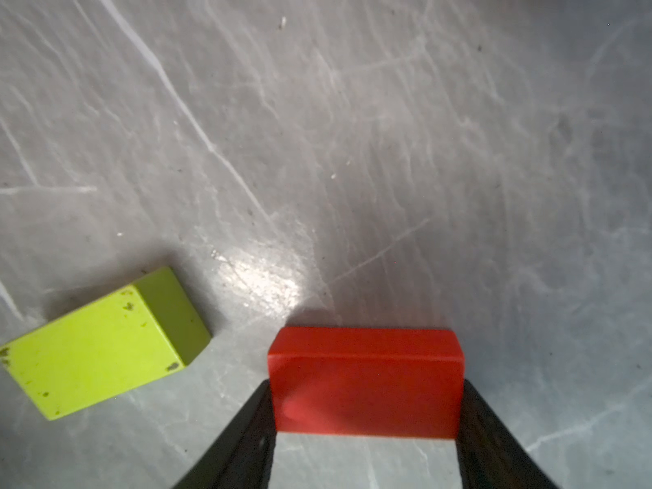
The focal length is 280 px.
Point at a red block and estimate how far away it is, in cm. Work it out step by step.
Position in the image: (354, 381)
Opposite edges: (270, 379), (462, 384)
Size in pixels = sqrt((462 - 270)**2 + (384 - 379)**2) = 192 px
True size ~ 6.0 cm
Distance from the camera = focal length * true size / size in pixels = 280 * 6.0 / 192 = 8.8 cm
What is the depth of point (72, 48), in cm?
8.1
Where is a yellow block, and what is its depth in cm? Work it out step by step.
Position in the image: (131, 338)
Opposite edges: (84, 306), (125, 391)
Size in pixels = sqrt((125 - 84)**2 + (391 - 306)**2) = 94 px
True size ~ 3.0 cm
Distance from the camera = focal length * true size / size in pixels = 280 * 3.0 / 94 = 8.9 cm
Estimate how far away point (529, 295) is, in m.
0.091
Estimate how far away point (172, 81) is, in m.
0.081
